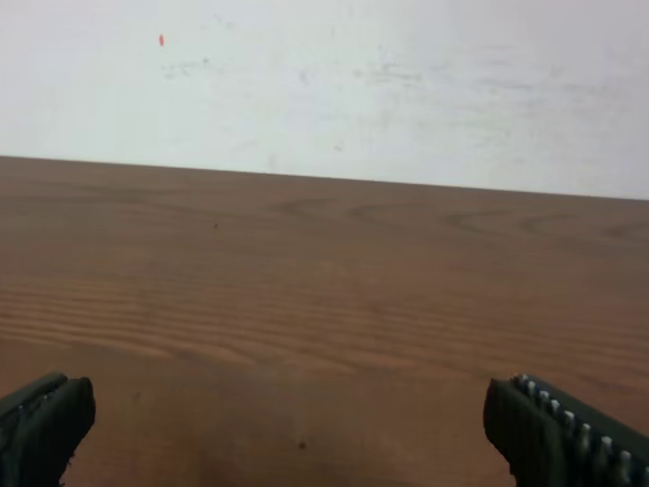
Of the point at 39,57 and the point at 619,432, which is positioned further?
the point at 39,57

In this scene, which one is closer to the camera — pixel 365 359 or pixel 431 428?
pixel 431 428

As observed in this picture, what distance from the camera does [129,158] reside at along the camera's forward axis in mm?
600

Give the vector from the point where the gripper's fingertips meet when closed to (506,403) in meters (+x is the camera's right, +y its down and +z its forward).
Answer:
(0.048, 0.001, 0.003)

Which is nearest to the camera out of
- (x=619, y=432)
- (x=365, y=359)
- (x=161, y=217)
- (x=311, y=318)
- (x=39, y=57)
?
(x=619, y=432)

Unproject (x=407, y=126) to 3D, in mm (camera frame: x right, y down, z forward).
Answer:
(107, -152, 580)

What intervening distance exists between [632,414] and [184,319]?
0.33 metres

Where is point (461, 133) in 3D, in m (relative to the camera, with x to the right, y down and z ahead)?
(0.177, -0.143, 0.586)

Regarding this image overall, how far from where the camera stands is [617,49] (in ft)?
1.76

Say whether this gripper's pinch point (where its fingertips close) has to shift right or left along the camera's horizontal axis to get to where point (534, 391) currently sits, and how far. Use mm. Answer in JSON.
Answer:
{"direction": "right", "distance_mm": 50}

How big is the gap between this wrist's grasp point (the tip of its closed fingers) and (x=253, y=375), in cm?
22.8

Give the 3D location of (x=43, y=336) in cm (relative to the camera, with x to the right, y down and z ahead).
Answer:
(-21.6, 7.2, 32.1)

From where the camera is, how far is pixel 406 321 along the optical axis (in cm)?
37.7

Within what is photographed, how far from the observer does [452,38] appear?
1.730 ft

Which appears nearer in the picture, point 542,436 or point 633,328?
point 542,436

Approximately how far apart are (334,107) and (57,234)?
0.36 m

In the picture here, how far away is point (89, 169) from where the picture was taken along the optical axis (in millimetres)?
581

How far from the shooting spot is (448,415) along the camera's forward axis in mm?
299

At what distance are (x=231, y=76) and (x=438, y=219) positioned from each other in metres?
0.31

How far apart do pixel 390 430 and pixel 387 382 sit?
0.04m

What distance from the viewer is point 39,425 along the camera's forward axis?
78 mm

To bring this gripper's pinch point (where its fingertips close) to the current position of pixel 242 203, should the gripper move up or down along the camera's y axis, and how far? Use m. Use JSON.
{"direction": "up", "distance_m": 0.083}

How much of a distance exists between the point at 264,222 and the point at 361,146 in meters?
0.18

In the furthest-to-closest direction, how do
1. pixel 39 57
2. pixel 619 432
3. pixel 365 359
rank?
pixel 39 57
pixel 365 359
pixel 619 432

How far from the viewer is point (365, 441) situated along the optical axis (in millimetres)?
275

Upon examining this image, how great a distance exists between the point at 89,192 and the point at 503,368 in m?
0.49

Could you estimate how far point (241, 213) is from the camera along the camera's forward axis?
51.1 centimetres
